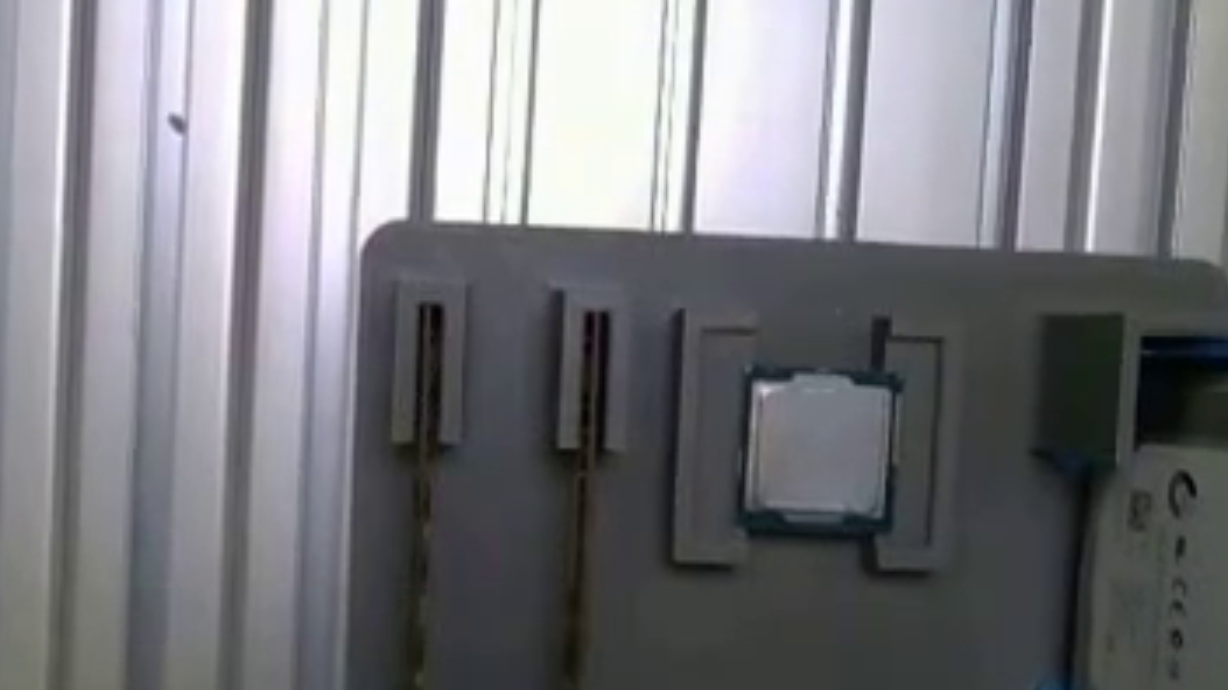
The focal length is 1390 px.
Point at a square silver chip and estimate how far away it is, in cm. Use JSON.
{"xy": [823, 422], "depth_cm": 31.0}
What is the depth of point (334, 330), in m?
0.322
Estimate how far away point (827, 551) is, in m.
0.323
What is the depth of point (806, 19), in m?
0.323
